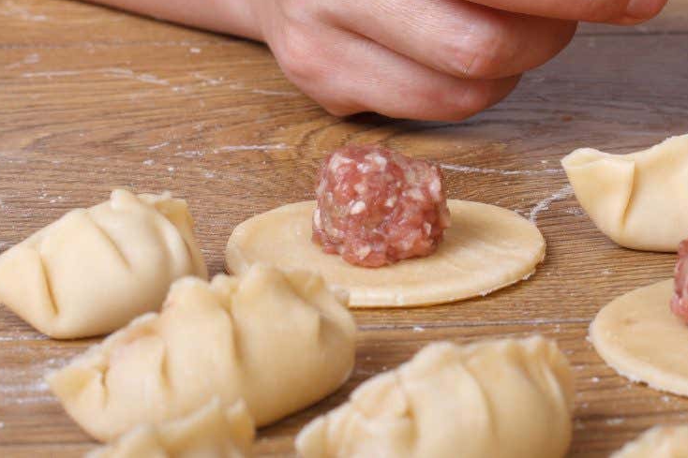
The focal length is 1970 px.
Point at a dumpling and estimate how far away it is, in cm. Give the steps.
Pixel: (215, 354)
Edges: (56, 394), (351, 317)
Span in pixels = sqrt((351 - 56)^2 + (394 - 317)^2) = 305 px
Real span: about 6.8 cm
Distance = focal length * real span / span in pixels = 1970 * 6.8 / 305 = 43.9 cm
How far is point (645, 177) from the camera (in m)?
0.517
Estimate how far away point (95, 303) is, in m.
0.467
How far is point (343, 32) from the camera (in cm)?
58.0
